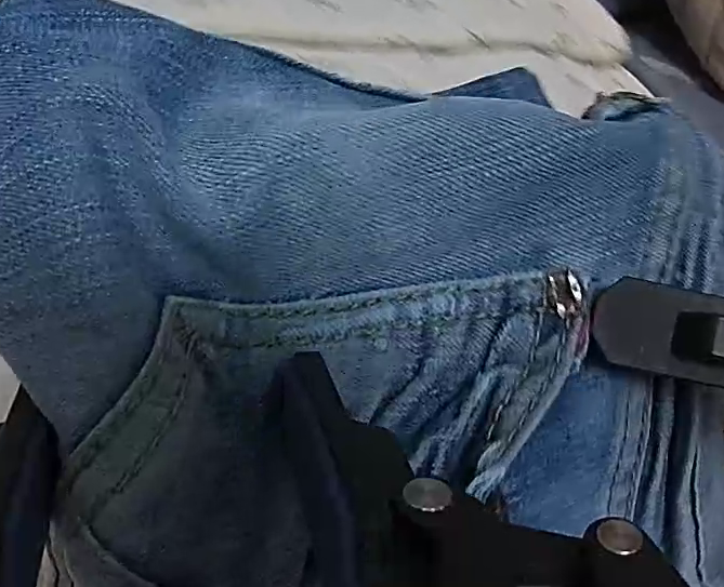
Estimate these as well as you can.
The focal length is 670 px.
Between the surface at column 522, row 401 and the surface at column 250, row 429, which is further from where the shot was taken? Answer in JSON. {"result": "surface at column 522, row 401"}
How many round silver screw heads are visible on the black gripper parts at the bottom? Two
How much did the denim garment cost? Can't tell from the photo
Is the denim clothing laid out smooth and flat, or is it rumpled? It is rumpled, with creases and folds in the fabric.
